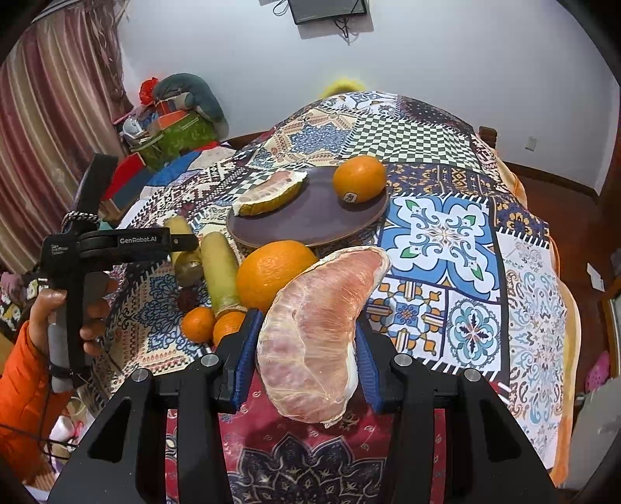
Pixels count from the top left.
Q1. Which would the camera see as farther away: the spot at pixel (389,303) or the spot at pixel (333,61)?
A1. The spot at pixel (333,61) sits farther back.

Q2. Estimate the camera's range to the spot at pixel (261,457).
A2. Approximately 11.1 cm.

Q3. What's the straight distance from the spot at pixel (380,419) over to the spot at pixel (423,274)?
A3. Approximately 12.3 cm.

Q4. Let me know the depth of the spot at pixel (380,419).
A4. Close to 12.3 cm.

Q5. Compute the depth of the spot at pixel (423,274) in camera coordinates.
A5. 18.9 cm.

